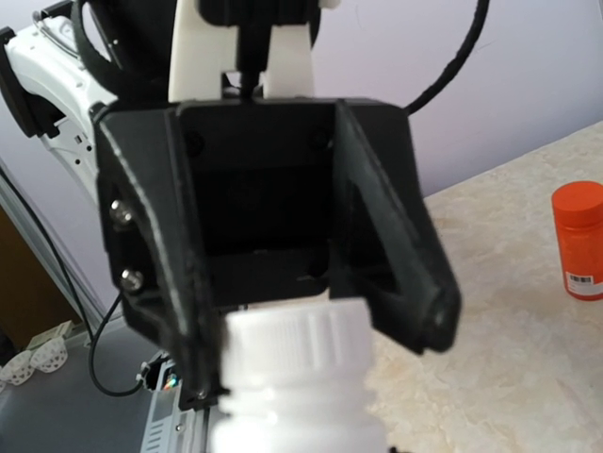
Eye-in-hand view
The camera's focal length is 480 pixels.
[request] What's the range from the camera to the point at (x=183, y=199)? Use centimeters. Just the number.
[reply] 10.1
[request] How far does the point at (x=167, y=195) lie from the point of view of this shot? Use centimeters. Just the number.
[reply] 10.2
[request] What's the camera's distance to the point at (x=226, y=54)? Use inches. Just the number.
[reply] 5.9
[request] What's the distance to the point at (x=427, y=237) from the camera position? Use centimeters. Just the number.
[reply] 10.2
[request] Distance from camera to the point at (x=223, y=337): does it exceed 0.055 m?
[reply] Yep
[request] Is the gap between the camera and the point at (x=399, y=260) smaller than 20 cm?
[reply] Yep
